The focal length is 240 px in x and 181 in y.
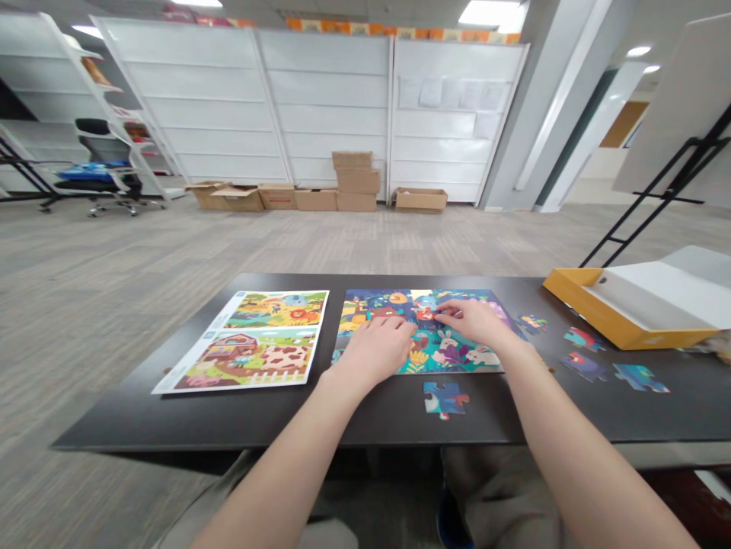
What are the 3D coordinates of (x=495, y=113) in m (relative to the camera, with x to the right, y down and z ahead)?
(1.234, -2.008, 2.133)

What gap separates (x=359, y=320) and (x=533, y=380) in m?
0.27

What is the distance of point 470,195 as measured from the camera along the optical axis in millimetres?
2822

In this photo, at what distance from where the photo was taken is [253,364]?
13.57 inches

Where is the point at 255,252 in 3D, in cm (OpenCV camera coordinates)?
(-81.3, -21.7, 188.7)

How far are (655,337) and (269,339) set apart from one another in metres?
0.59

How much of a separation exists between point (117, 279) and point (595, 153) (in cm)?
433.1

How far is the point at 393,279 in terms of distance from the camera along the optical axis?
59.56 inches

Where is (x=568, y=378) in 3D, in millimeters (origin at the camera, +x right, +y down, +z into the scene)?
(286, 193, 296)

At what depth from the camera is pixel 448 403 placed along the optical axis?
27.7 cm

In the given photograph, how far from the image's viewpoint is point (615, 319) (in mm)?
336

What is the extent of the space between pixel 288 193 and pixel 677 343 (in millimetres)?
3042

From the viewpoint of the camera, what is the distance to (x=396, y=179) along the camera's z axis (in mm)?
2697

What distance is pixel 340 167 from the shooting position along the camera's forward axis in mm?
2352

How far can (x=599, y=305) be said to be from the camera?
1.195 feet

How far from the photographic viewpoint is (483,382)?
297mm

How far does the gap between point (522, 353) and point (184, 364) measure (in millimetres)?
449

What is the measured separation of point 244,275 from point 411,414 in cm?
159.1
